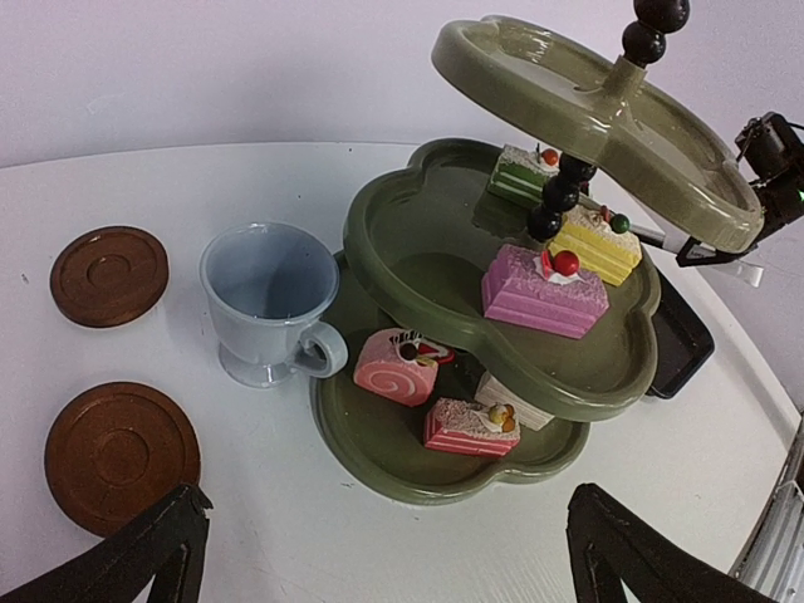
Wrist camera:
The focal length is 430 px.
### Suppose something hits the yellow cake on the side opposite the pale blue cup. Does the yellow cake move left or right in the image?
left

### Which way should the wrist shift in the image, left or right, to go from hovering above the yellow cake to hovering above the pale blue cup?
left

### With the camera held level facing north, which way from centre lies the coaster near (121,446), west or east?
west

